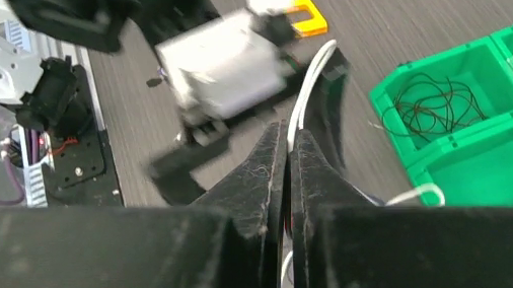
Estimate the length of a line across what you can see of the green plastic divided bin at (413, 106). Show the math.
Physical size ≈ 18.3 cm
Opposite edges: (383, 126), (505, 69)
Size in pixels = √((505 − 383)² + (126 − 69)²) = 135 px
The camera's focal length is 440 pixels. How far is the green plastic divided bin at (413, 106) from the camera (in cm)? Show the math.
Depth = focal length × physical size / size in pixels = 440 × 18.3 / 135 = 59.6 cm
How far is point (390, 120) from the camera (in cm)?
60.6
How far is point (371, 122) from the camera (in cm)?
65.0
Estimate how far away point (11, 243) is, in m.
0.032
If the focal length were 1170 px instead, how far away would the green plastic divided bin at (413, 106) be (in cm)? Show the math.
Depth = focal length × physical size / size in pixels = 1170 × 18.3 / 135 = 158.6 cm
